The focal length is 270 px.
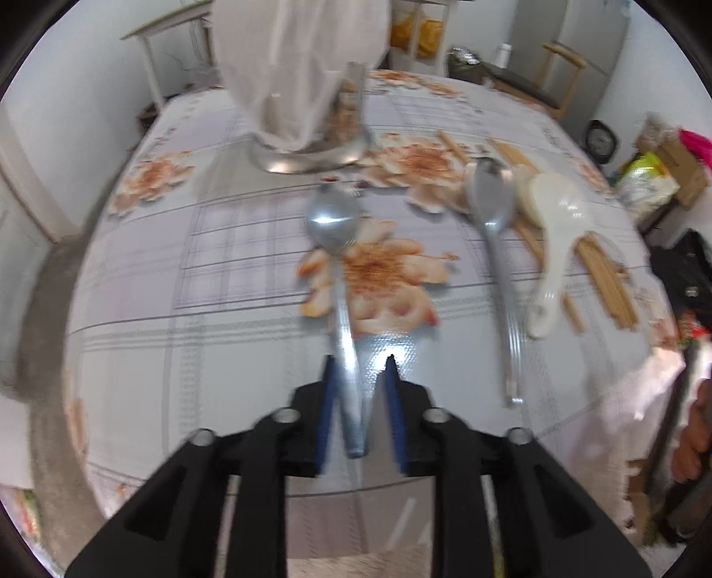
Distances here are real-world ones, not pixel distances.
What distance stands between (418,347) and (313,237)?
3.54 inches

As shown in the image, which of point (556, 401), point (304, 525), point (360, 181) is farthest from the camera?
point (360, 181)

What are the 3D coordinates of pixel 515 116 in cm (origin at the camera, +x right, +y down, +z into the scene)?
(25.9, -29.9, 31.4)

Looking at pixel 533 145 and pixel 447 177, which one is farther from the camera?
pixel 533 145

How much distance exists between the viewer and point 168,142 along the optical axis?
23.4 cm

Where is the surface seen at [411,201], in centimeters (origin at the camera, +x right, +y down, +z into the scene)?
(4.0, -7.1, 18.7)

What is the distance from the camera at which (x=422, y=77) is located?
33.7 cm

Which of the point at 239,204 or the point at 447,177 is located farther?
the point at 447,177

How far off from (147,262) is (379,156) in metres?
0.204

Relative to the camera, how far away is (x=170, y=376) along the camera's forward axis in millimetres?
120

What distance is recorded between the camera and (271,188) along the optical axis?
18.9 centimetres

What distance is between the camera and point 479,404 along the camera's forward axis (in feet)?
0.401

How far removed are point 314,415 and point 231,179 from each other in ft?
0.653

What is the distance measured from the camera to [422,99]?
0.289 metres

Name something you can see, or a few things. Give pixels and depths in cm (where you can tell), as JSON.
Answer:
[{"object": "larger metal spoon", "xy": [489, 204], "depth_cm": 17.1}, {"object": "cloth-draped metal holder", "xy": [306, 151]}, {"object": "small metal spoon", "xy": [333, 222], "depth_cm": 15.7}]

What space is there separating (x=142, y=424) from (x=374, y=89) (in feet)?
1.407

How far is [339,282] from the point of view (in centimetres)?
15.3

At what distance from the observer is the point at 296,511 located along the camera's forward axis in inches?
3.72
